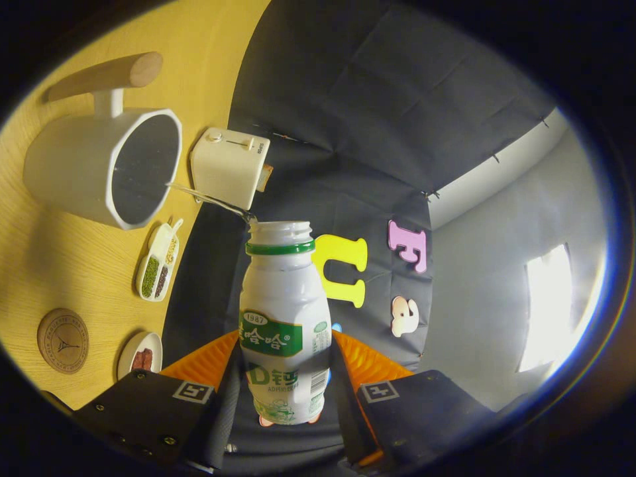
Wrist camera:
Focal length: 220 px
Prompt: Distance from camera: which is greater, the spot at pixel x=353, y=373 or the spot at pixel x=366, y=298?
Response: I'd go with the spot at pixel x=366, y=298.

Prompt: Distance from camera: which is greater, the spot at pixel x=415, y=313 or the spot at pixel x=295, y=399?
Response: I'd go with the spot at pixel x=415, y=313.

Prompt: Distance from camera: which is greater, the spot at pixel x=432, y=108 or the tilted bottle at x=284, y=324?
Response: I'd go with the spot at pixel x=432, y=108.

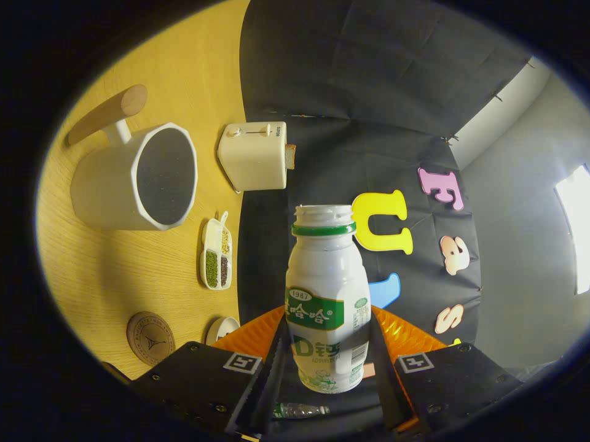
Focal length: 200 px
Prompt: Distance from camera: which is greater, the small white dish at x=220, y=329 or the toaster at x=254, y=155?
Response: I'd go with the toaster.

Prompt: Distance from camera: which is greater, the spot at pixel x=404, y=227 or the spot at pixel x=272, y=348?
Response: I'd go with the spot at pixel x=404, y=227.

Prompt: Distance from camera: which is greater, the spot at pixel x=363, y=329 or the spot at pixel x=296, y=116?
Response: I'd go with the spot at pixel x=296, y=116.

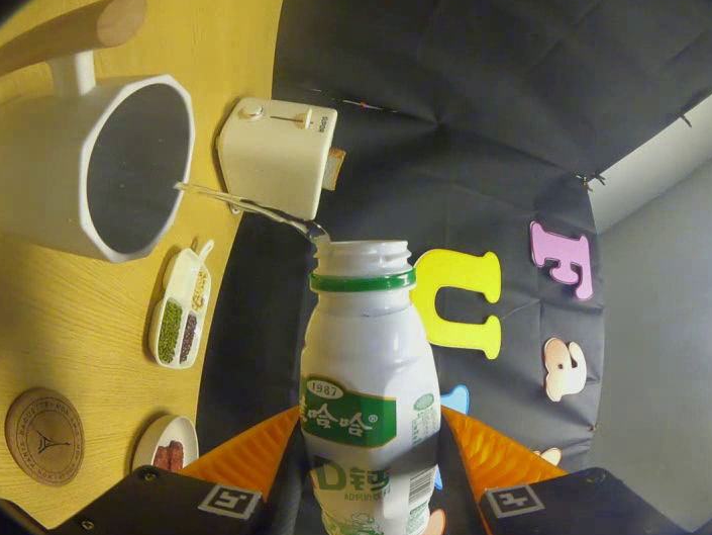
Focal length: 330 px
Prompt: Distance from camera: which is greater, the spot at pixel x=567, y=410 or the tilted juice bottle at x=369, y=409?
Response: I'd go with the spot at pixel x=567, y=410.

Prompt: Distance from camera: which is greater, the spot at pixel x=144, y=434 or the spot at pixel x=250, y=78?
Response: I'd go with the spot at pixel x=250, y=78.

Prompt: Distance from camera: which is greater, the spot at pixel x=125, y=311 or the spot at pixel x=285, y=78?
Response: I'd go with the spot at pixel x=285, y=78.

